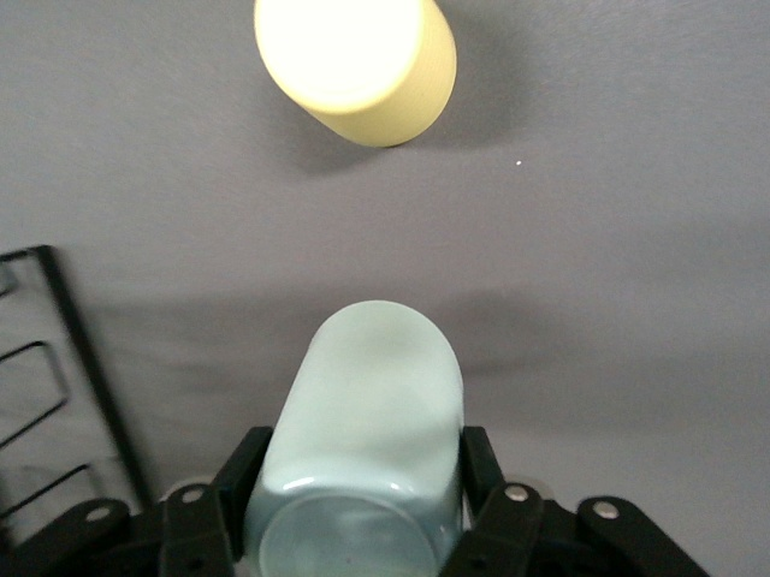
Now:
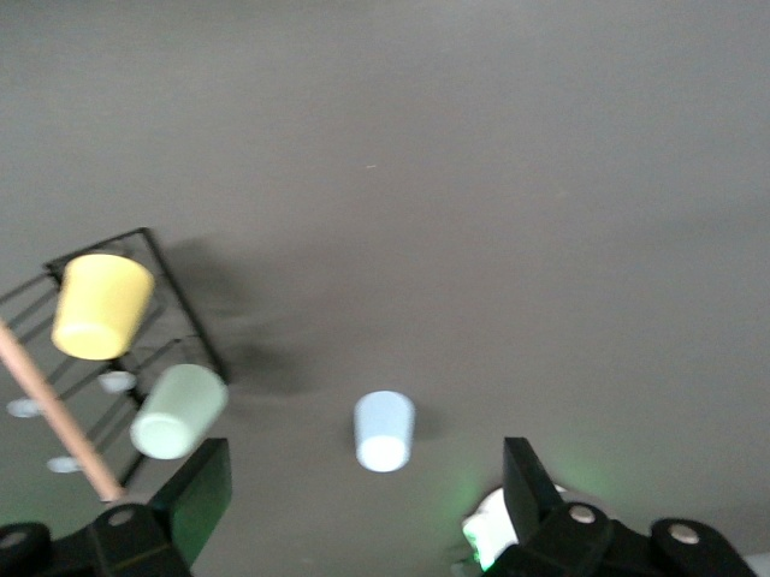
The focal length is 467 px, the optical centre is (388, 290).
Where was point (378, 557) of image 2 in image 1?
out of view
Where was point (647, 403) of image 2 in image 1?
out of view
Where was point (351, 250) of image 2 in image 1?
[451, 339]
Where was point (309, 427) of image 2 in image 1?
out of view
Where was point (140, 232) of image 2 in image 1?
[38, 254]
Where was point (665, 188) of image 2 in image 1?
out of view
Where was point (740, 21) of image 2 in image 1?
out of view
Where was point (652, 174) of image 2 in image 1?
out of view
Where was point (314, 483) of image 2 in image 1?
out of view
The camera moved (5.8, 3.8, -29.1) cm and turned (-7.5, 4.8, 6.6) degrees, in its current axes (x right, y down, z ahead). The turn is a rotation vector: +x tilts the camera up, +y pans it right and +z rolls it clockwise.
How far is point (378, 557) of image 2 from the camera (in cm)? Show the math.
In image 1: out of view, so can't triangulate
Depth ~ 77.2 cm
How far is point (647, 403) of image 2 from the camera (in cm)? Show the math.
In image 1: out of view, so can't triangulate
Depth ~ 65.0 cm
